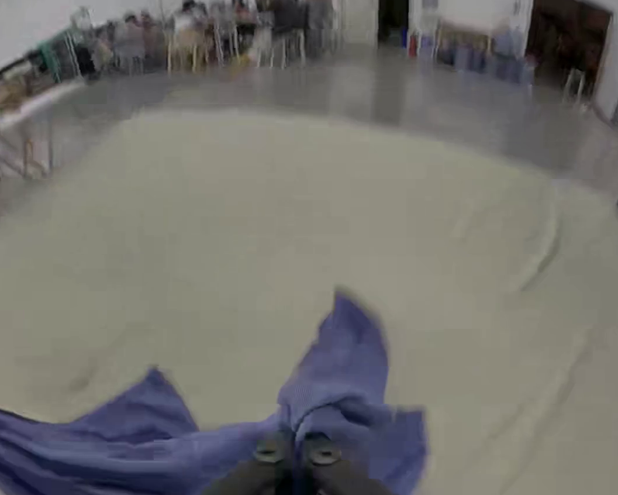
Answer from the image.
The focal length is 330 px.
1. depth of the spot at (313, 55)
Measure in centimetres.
442.0
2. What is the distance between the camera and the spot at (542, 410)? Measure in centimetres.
37.6
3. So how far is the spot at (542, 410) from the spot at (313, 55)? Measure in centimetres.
507.3
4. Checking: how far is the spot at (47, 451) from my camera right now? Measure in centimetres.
29.1
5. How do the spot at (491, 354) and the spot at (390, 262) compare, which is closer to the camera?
spot at (491, 354)
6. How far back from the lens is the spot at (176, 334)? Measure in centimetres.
49.2
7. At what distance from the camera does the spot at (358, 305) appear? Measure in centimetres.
53.8
